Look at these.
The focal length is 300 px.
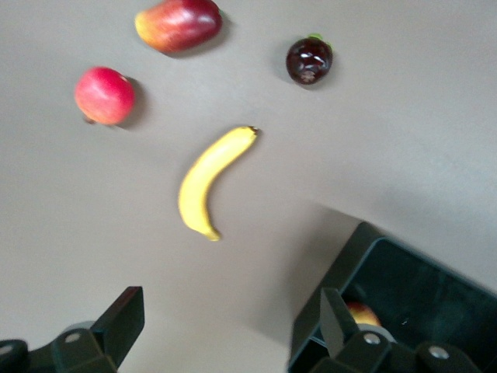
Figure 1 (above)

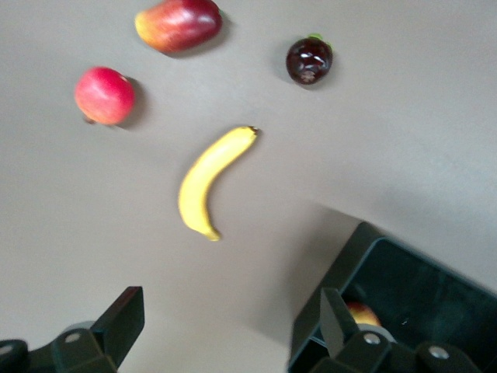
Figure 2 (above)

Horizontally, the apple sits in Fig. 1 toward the left.
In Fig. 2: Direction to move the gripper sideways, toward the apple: left.
